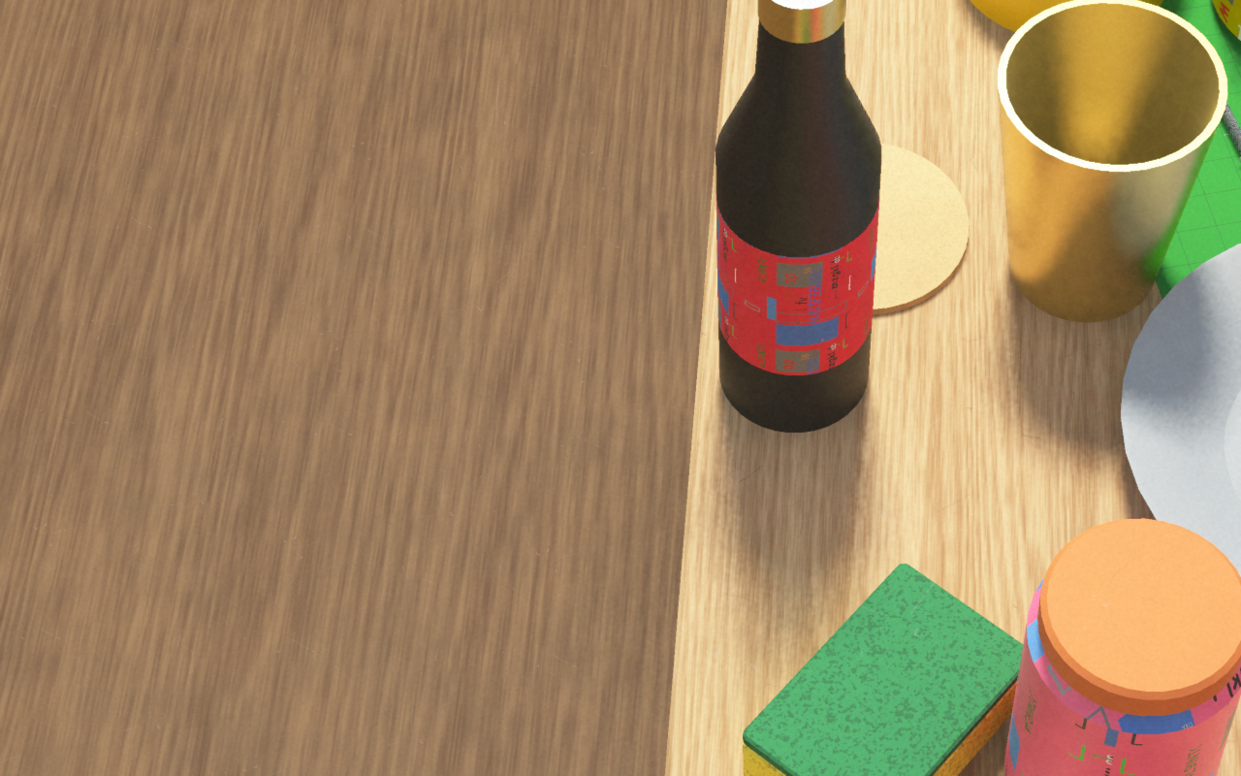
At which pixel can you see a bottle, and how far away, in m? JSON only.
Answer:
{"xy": [797, 226], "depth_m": 1.000}

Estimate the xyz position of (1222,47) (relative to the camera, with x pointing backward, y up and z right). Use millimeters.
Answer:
(-1213, 147, 260)

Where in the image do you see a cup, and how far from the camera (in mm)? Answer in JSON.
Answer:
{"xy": [1105, 113], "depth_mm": 1123}

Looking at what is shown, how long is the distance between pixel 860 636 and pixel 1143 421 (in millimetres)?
151

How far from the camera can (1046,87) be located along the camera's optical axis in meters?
1.106

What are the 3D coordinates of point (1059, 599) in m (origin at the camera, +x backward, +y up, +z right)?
(-0.918, -0.069, 0.143)

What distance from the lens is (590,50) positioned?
2.433 m

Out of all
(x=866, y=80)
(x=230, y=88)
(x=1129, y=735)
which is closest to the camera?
(x=1129, y=735)

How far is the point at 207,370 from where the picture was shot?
2258 millimetres

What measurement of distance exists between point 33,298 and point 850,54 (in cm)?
123.4

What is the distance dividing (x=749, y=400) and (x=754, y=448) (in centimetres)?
2.0

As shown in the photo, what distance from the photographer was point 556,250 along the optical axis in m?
2.312

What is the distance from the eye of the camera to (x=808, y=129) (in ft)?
3.197

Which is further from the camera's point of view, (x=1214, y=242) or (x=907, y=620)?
(x=1214, y=242)

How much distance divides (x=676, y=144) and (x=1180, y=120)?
1.289 meters

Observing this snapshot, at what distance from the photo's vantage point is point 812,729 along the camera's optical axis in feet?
3.277

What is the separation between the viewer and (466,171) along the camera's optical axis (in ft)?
7.753

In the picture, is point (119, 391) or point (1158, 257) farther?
point (119, 391)

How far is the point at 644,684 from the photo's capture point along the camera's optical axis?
208.1 centimetres
